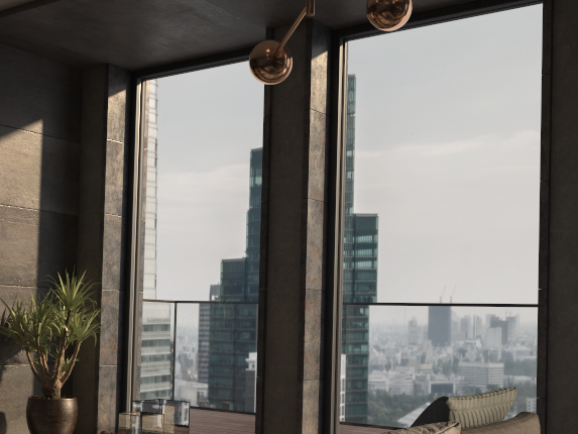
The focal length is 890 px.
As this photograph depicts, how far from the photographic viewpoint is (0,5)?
603 centimetres

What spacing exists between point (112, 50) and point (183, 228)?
57.0 inches

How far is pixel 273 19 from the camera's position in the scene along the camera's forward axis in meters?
6.12

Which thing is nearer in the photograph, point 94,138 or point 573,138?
point 573,138

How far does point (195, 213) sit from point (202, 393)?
1.38 metres

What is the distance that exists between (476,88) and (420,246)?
1038mm

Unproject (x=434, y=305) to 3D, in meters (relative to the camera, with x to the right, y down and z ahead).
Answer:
(0.92, 0.56, 5.68)

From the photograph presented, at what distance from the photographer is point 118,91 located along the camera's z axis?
7.22 meters

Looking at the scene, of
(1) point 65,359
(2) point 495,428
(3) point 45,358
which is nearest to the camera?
(2) point 495,428

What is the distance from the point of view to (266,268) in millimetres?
6093

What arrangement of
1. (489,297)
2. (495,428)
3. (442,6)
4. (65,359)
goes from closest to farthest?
(495,428), (489,297), (442,6), (65,359)

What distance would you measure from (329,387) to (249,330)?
0.80 m

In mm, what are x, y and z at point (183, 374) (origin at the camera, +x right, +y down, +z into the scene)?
(-816, 1215, 6761)

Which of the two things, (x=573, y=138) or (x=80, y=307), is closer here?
(x=573, y=138)

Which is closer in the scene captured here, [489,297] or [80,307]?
[489,297]

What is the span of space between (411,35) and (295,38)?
0.78m

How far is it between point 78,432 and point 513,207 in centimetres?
382

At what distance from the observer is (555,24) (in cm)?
519

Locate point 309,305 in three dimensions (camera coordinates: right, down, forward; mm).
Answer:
(133, 586, 5899)

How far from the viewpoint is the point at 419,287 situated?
5751 millimetres

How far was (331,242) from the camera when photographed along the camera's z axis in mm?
6104

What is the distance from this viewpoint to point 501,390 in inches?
114

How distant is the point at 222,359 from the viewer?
21.5ft
